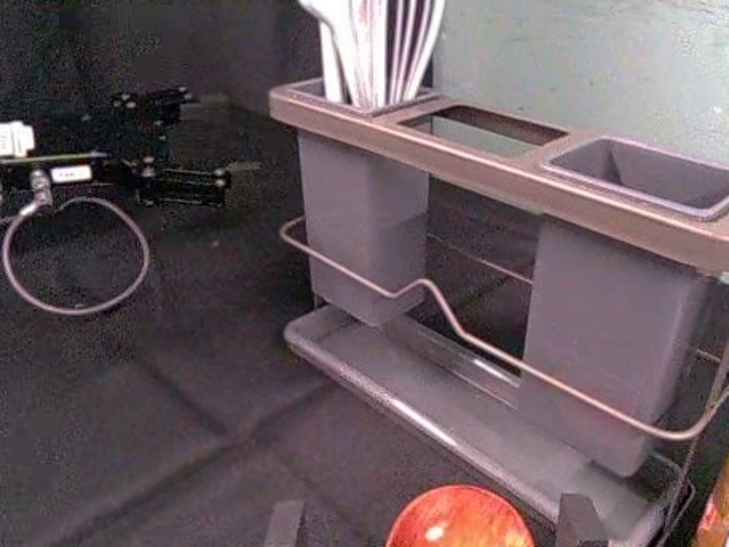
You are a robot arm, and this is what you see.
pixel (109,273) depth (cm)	48.0
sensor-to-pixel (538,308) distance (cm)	25.3
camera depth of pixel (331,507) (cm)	30.2
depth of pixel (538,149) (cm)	24.2
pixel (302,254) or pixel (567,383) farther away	pixel (302,254)
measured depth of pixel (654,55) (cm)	71.3
